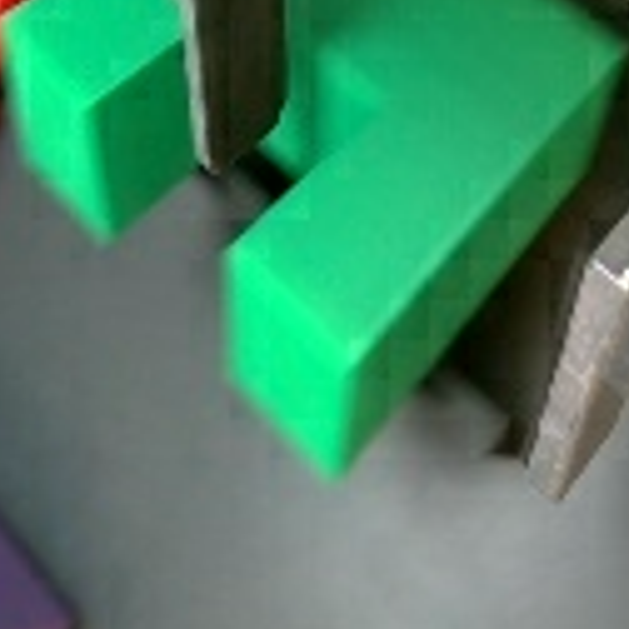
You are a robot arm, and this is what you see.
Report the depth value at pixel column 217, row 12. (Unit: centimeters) Approx. 16.2 cm.
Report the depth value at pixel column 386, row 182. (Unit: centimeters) Approx. 15.9 cm.
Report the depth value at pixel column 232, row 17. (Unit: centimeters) Approx. 16.5 cm.
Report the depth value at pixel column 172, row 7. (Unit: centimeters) Approx. 18.0 cm.
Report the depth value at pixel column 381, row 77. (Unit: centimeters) Approx. 17.5 cm.
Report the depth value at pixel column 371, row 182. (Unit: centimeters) Approx. 15.9 cm.
